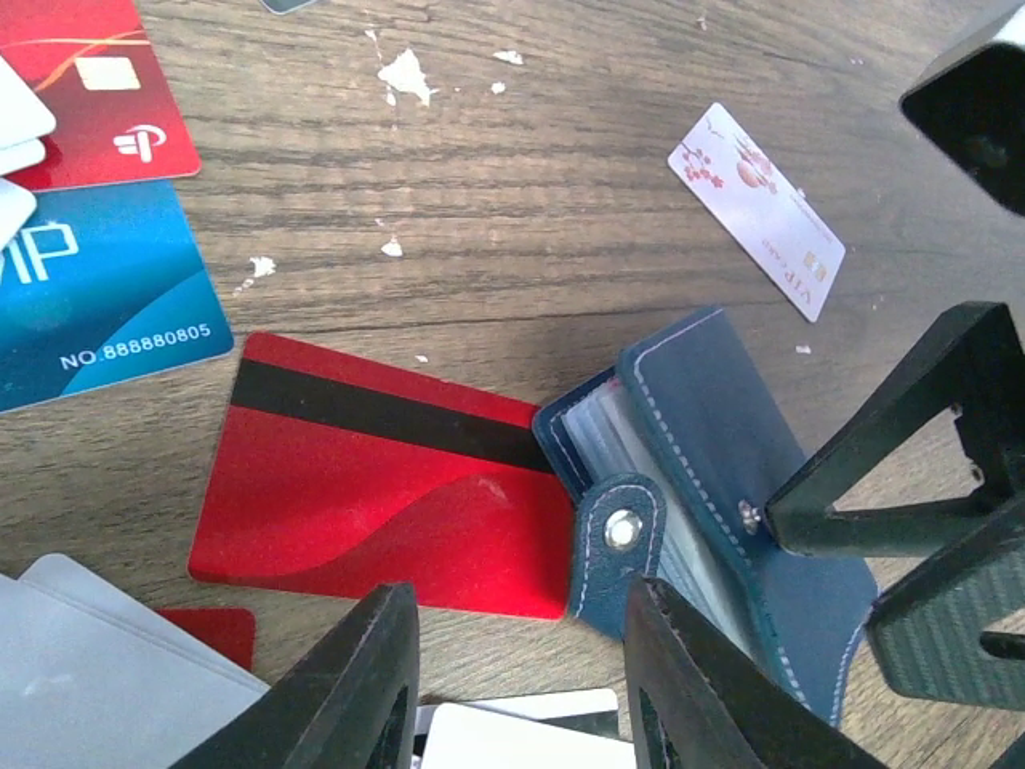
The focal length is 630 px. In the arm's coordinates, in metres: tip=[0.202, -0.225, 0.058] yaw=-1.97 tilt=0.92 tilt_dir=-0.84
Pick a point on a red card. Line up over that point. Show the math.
Red card: at (364, 473)
Going straight down, the gripper lands at: (410, 623)
Offset right in the image: about -0.012 m
Offset up in the image: about 0.032 m
Image right, in the arm's axes = (cos(yaw), sin(yaw)) = (cos(-1.97), sin(-1.97)) = (-0.389, -0.921)
Image up, in the arm's axes = (-sin(yaw), cos(yaw)) = (0.921, -0.389)
Move = offset right * image right + offset up * image up = -0.012 * (-0.389, -0.921) + 0.032 * (0.921, -0.389) = (0.034, -0.001) m
Target = tip + move = (0.202, -0.225) + (0.034, -0.001) = (0.236, -0.226) m
Distance to move = sqrt(0.034^2 + (-0.001)^2) = 0.034 m
Already lined up (within 0.02 m)? 0.034 >= 0.02, so no
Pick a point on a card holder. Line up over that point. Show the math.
Card holder: at (681, 423)
Going straight down, the gripper lands at: (410, 623)
Offset right in the image: about 0.056 m
Offset up in the image: about 0.045 m
Image right, in the arm's axes = (cos(yaw), sin(yaw)) = (cos(-1.97), sin(-1.97)) = (-0.389, -0.921)
Image up, in the arm's axes = (-sin(yaw), cos(yaw)) = (0.921, -0.389)
Move = offset right * image right + offset up * image up = 0.056 * (-0.389, -0.921) + 0.045 * (0.921, -0.389) = (0.020, -0.069) m
Target = tip + move = (0.202, -0.225) + (0.020, -0.069) = (0.222, -0.294) m
Distance to move = sqrt(0.020^2 + (-0.069)^2) = 0.072 m
Already lined up (within 0.02 m)? 0.072 >= 0.02, so no
